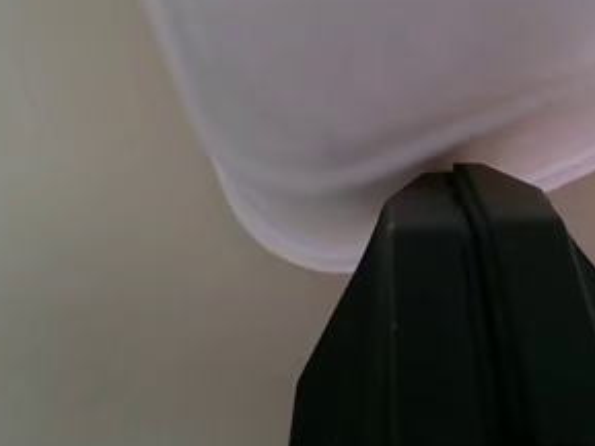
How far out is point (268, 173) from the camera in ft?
0.282

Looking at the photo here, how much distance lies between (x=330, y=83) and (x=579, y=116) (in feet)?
0.099

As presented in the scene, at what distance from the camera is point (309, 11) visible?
9.1cm

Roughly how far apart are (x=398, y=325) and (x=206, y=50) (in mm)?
42

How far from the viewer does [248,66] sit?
0.293 feet

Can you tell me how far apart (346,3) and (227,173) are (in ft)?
0.078

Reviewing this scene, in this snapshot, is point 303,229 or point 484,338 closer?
point 484,338

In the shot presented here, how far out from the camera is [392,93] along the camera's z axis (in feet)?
0.283

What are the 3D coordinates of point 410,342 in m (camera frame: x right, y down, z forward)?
(0.009, 0.009, 0.063)

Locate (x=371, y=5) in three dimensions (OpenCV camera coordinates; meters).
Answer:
(0.008, -0.025, 0.091)

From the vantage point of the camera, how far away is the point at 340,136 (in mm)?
85

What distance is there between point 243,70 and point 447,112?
0.074 feet

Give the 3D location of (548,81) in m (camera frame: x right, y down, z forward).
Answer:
(0.027, -0.015, 0.086)

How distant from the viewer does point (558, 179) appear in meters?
0.105

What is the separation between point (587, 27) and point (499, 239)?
0.108ft

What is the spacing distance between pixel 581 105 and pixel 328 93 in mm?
30

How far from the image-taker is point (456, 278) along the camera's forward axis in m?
0.068

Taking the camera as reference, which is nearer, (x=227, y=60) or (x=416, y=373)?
(x=416, y=373)

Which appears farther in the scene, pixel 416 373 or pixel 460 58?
pixel 460 58

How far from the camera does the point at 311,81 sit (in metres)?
0.088

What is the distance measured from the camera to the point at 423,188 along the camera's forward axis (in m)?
0.082
